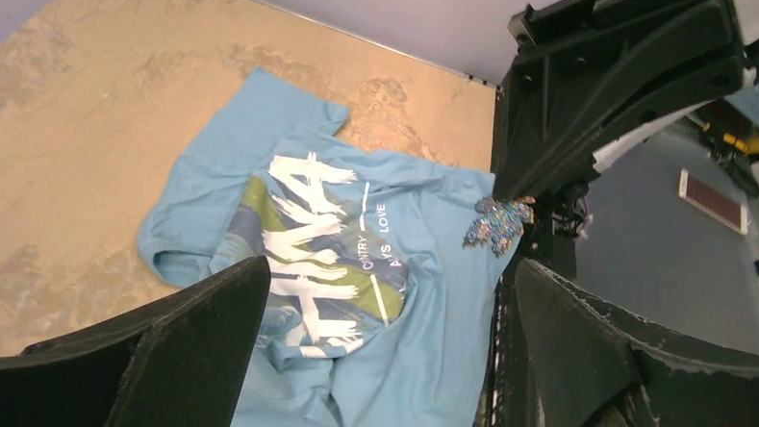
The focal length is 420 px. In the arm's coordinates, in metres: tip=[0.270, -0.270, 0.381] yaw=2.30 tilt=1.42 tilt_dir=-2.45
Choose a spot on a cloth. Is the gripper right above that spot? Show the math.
Cloth: at (354, 217)
Spot straight below the gripper: (317, 395)
Gap right in the image ≈ 0.025 m
Gap up in the image ≈ 0.224 m
Image right, in the arm's axes = (cos(yaw), sin(yaw)) = (cos(2.30), sin(2.30)) = (-0.666, 0.746)
Image up, in the arm's axes = (-sin(yaw), cos(yaw)) = (-0.746, -0.666)
Move = gap right * image right + gap up * image up = 0.025 * (-0.666, 0.746) + 0.224 * (-0.746, -0.666) = (-0.184, -0.131) m
Goal = tip + move = (0.270, -0.270) + (-0.184, -0.131) = (0.086, -0.401) m
Distance to move = sqrt((-0.184)^2 + (-0.131)^2) = 0.226 m
Lined up (within 0.02 m)? 0.226 >= 0.02, so no
